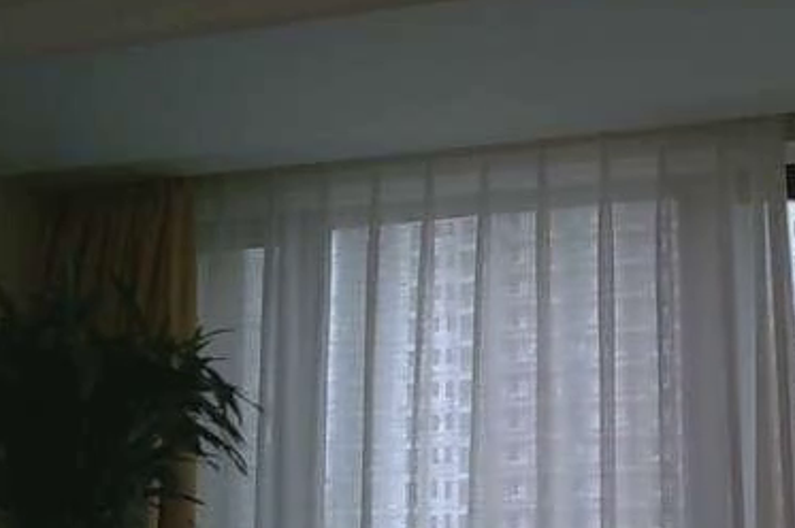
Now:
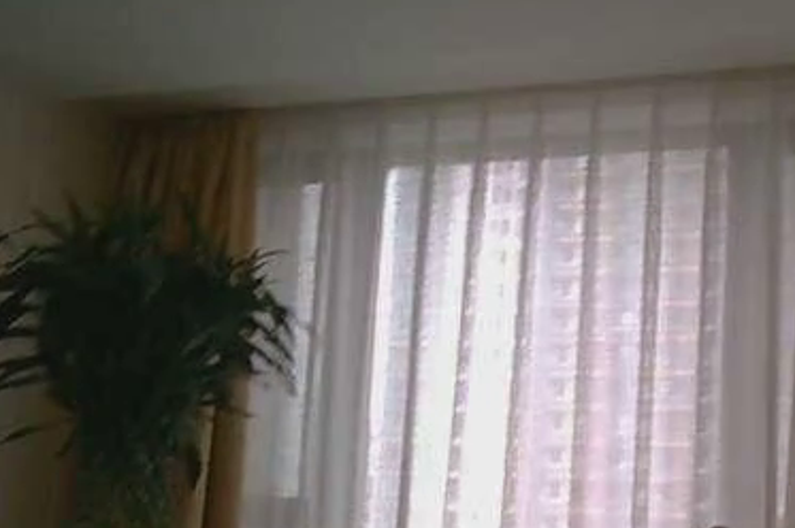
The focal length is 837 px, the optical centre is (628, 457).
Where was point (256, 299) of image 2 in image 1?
[201, 379]
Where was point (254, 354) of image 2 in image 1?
[201, 436]
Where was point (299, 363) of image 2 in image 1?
[248, 437]
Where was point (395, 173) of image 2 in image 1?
[340, 238]
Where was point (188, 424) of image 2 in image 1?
[133, 515]
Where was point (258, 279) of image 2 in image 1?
[203, 359]
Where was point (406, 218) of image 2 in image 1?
[353, 284]
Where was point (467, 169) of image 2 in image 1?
[414, 231]
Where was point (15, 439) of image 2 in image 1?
out of view
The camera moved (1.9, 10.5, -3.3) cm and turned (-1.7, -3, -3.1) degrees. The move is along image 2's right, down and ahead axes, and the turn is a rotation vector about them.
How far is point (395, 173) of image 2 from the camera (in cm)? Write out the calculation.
Same point in image 1: (340, 238)
Lens distortion: small
Without the rotation = (340, 238) rotated by (1.7, 3, 3.1) degrees = (399, 201)
Shift in y = 201 - 173 = 28 px
Pixels from centre = 201 - 457 = -256 px
Depth = (focal length * move down - pixels from centre * move ahead) / shift = (837 * 10.5 - (-256) * (-3.3)) / 28 = (8788.5 - 844.8) / 28 = 7943.7 / 28 = 283.7 cm
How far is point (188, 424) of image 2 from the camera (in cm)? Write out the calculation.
Same point in image 1: (133, 515)
Lens distortion: small
Without the rotation = (133, 515) rotated by (1.7, 3, 3.1) degrees = (189, 464)
Shift in y = 464 - 424 = 40 px
Pixels from centre = 464 - 457 = 7 px
Depth = (focal length * move down - pixels from centre * move ahead) / shift = (837 * 10.5 - 7 * (-3.3)) / 40 = (8788.5 - (-23.1)) / 40 = 8811.6 / 40 = 220.3 cm
